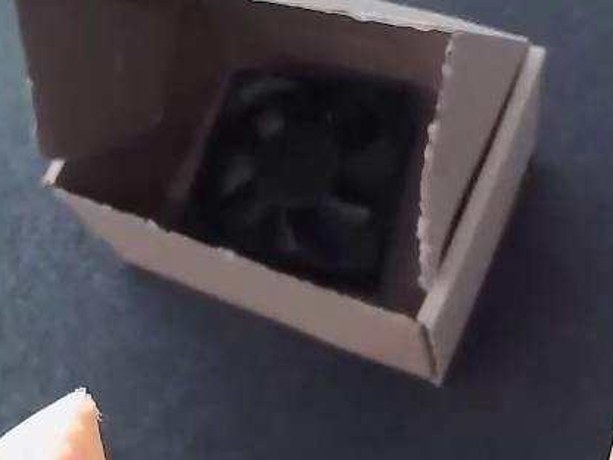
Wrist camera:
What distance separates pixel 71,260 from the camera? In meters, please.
Around 0.41 meters
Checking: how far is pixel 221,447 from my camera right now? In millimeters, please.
Around 358 millimeters
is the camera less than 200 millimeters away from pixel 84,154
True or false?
False
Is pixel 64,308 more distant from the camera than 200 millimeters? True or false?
True
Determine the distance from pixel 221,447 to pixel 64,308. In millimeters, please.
Around 115 millimeters
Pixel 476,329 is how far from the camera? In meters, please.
Around 0.36 meters
